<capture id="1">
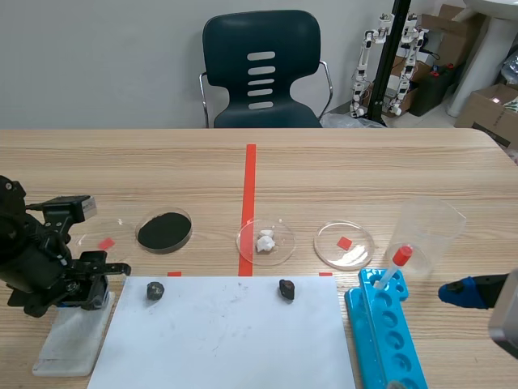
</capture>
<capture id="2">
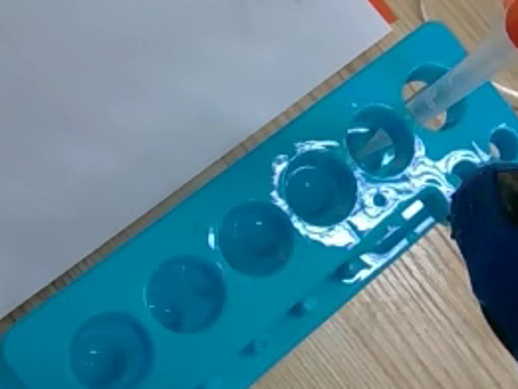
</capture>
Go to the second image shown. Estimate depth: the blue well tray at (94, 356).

It's about 0.236 m away.

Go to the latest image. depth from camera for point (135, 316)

It's about 0.237 m away.

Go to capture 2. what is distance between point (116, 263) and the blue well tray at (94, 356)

~0.029 m

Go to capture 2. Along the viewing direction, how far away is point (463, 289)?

Maybe 0.284 m.

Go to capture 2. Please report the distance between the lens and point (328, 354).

That's 0.267 m.

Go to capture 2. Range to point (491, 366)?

Depth: 0.279 m.

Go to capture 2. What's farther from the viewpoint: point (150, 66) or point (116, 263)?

Point (150, 66) is deeper.

